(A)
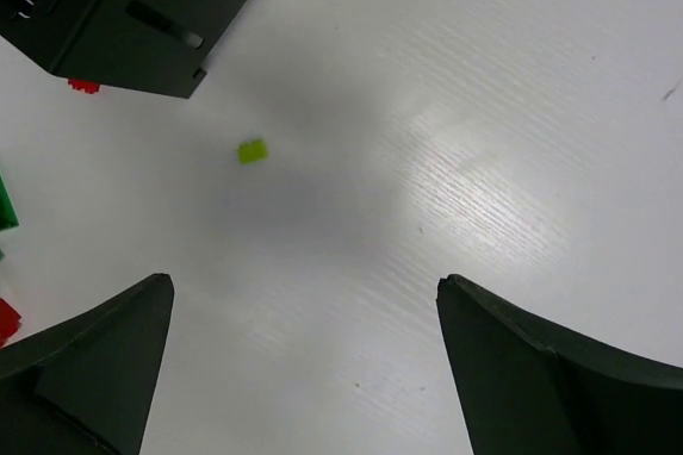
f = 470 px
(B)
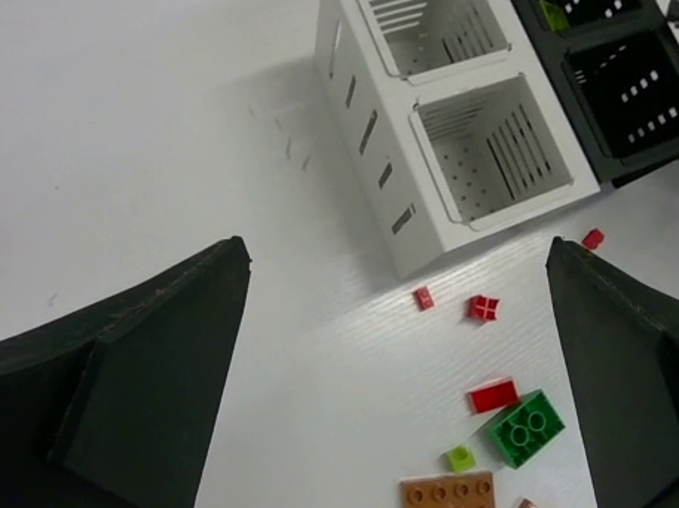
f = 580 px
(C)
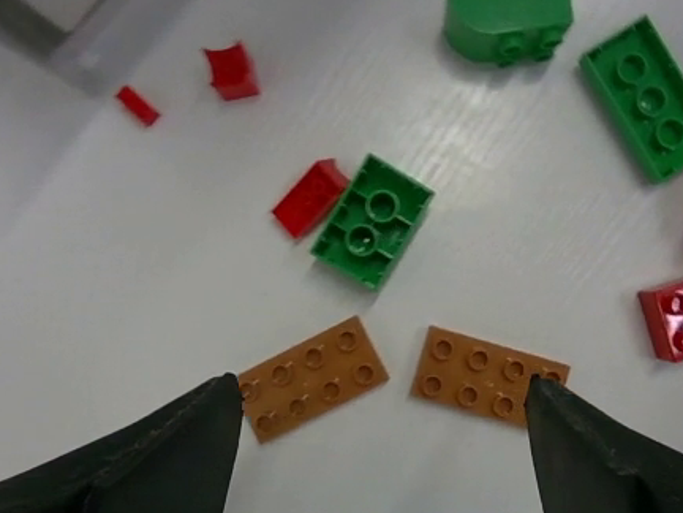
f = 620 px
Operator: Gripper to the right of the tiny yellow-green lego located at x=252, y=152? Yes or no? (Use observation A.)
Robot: Yes.
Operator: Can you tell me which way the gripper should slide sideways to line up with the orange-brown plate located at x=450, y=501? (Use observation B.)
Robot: right
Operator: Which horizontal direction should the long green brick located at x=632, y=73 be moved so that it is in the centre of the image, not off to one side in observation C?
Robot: left
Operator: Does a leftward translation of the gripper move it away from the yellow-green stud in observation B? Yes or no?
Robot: Yes.
